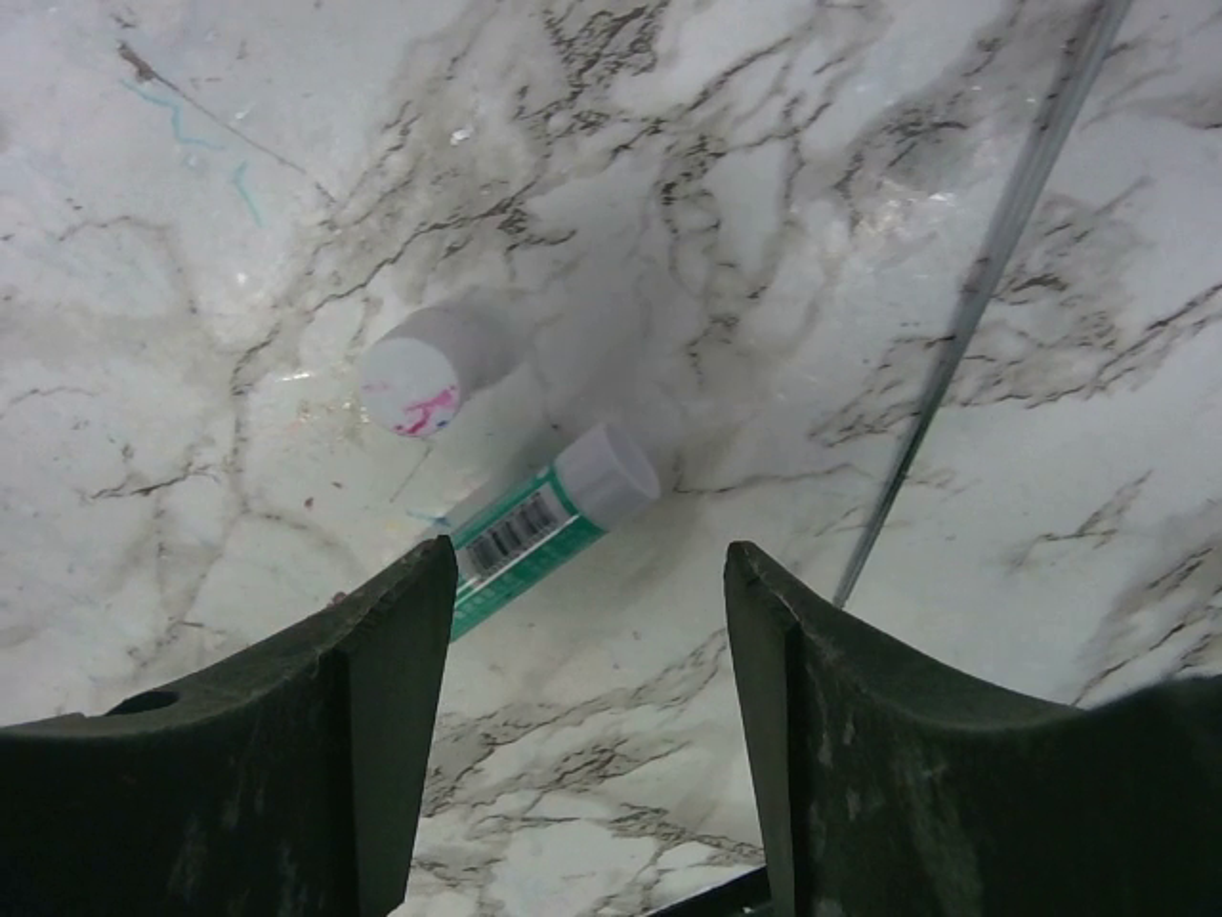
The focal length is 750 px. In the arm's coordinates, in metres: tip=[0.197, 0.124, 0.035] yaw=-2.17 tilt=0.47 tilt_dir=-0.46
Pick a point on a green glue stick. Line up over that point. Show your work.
Green glue stick: pixel (600, 482)
Going straight down, the gripper lands at: (590, 547)
Error right in the picture ≈ 0.002 m
Error up in the picture ≈ 0.015 m
Picture right, in the arm's axes = (cos(yaw), sin(yaw)) = (cos(-2.17), sin(-2.17)) = (-0.564, -0.826)
Picture up, in the arm's axes = (-sin(yaw), cos(yaw)) = (0.826, -0.564)
Move = error right × picture right + error up × picture up = 0.002 × (-0.564, -0.826) + 0.015 × (0.826, -0.564) = (0.011, -0.010) m
Goal = tip + move = (0.197, 0.124) + (0.011, -0.010) = (0.208, 0.114) m
Length of the move = √(0.011² + (-0.010)²) = 0.015 m
Lined up to begin with (within 0.02 m)? 0.015 < 0.02, so yes
